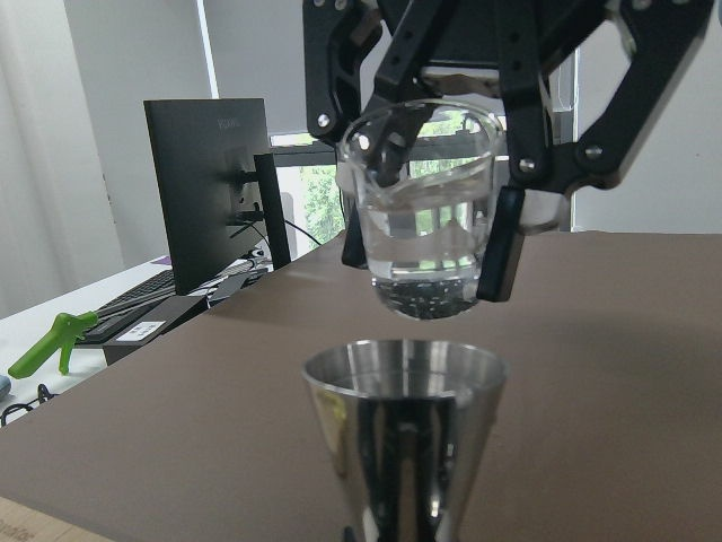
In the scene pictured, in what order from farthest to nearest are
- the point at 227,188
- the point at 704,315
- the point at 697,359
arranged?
1. the point at 227,188
2. the point at 704,315
3. the point at 697,359

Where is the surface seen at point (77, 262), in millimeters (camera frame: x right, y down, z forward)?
(-1305, -52, 2406)

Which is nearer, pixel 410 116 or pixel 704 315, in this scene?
pixel 410 116

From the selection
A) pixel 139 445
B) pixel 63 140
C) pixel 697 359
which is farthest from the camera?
pixel 63 140

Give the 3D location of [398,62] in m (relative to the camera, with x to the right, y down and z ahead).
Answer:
(0.013, -0.076, 0.189)

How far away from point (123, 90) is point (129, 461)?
216.0cm

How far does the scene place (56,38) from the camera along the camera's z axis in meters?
2.053

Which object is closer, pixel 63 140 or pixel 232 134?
pixel 232 134

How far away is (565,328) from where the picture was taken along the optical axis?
0.707 meters

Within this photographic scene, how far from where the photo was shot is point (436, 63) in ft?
0.621

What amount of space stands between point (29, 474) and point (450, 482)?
0.524 m

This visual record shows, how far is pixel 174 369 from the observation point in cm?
69.1

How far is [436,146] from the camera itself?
6.56 inches

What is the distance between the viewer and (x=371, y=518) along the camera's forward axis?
0.136m

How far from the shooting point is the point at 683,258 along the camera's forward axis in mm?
932

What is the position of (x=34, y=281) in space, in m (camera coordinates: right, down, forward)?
(-1.498, 0.036, 2.396)

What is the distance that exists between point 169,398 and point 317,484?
0.838 ft

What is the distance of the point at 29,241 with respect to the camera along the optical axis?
2.351 m

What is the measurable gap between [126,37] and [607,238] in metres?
2.161

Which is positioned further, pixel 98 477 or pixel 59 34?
pixel 59 34

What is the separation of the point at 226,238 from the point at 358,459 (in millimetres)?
954

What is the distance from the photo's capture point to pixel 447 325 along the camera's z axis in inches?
29.37

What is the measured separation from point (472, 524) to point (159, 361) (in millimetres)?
490
